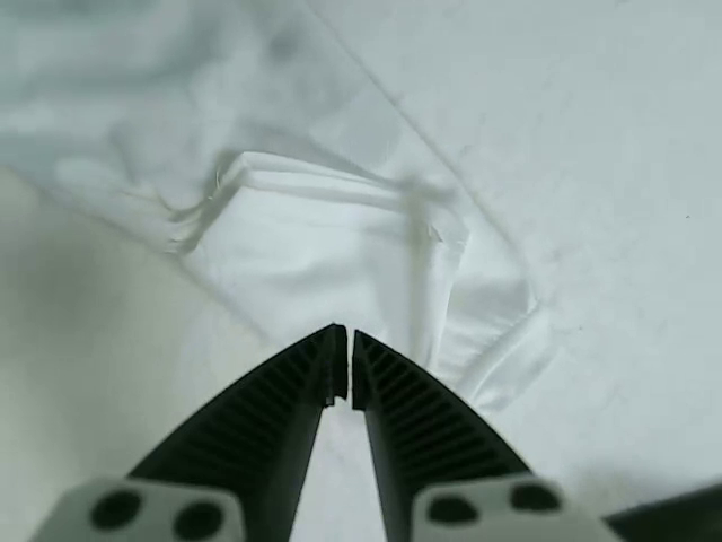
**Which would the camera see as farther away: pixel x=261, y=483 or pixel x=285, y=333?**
pixel x=285, y=333

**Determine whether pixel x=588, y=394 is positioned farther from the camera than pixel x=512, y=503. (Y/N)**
Y

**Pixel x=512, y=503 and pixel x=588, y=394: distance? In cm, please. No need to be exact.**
21 cm

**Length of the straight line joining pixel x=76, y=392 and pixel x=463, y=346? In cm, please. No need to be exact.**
19 cm

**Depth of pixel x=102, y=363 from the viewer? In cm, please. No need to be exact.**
24 cm

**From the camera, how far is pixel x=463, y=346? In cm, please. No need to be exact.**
25 cm

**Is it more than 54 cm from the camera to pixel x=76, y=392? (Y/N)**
N

